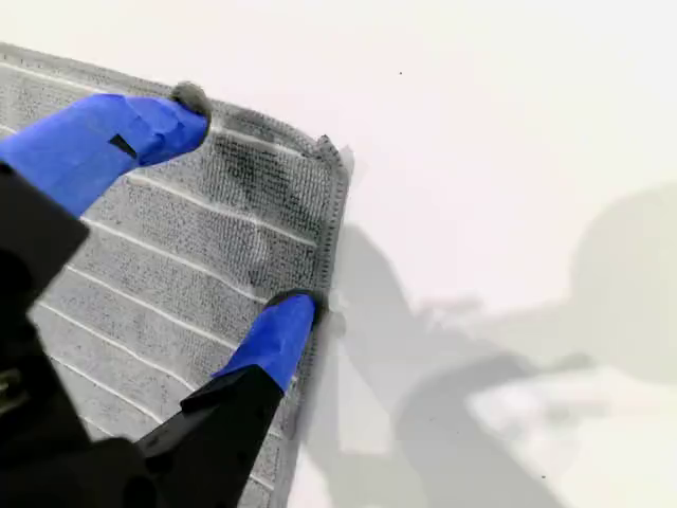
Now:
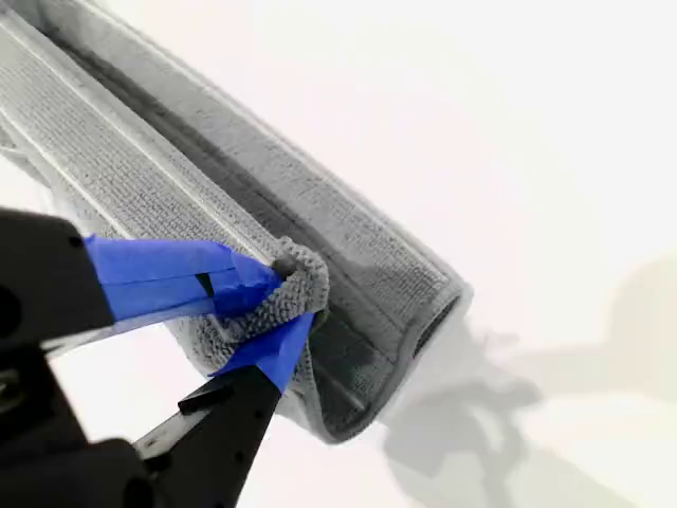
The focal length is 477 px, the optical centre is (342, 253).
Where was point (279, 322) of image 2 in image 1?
moved
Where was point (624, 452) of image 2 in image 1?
out of view
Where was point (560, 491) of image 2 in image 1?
out of view
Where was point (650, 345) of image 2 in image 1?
out of view
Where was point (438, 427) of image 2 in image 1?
out of view
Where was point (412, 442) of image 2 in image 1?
out of view
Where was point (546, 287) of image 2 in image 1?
out of view
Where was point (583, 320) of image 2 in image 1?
out of view
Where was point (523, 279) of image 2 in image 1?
out of view
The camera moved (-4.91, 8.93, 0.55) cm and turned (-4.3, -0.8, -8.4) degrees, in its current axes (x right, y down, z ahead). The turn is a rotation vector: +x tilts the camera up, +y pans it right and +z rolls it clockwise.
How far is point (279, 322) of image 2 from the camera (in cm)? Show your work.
Same point in image 1: it moved, so can't triangulate
Depth ≈ 12.9 cm
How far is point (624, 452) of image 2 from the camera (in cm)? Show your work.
Same point in image 1: out of view, so can't triangulate
Depth ≈ 16.8 cm
